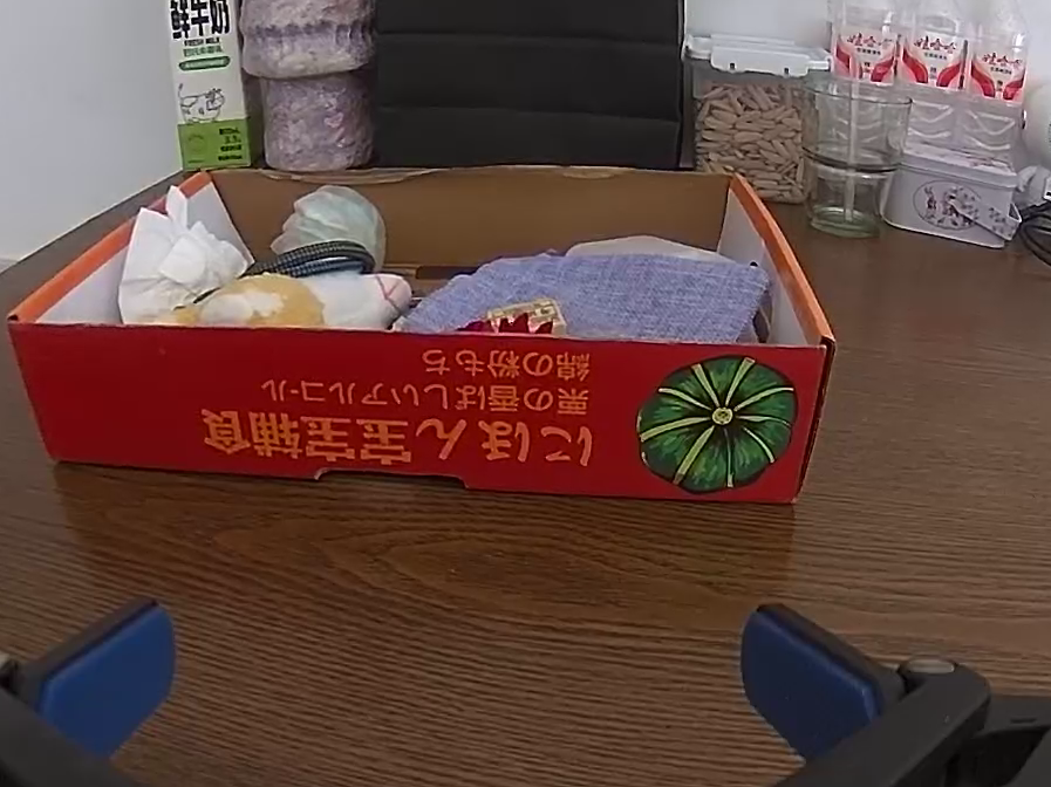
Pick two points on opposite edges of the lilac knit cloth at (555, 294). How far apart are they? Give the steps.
Physical size ≈ 14.9 cm
Edges: (436, 290), (760, 301)
Size in pixels = √((760 − 436)² + (301 − 290)²) = 324 px
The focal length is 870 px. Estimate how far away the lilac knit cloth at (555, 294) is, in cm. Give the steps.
Distance = focal length × physical size / size in pixels = 870 × 14.9 / 324 = 40.0 cm
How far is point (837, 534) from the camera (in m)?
0.311
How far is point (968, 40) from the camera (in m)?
0.608
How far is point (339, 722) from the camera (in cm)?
24.7
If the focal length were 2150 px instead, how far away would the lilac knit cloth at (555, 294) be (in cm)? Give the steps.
Distance = focal length × physical size / size in pixels = 2150 × 14.9 / 324 = 98.9 cm
